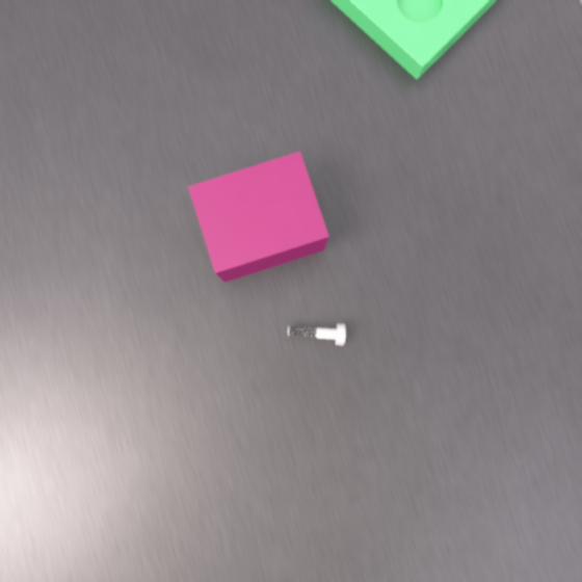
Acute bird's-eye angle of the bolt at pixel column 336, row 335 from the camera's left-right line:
4°
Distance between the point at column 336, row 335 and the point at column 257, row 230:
7.0 cm
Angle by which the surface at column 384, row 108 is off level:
0°
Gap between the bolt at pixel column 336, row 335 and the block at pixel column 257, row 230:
3.3 cm
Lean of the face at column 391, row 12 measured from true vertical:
90°
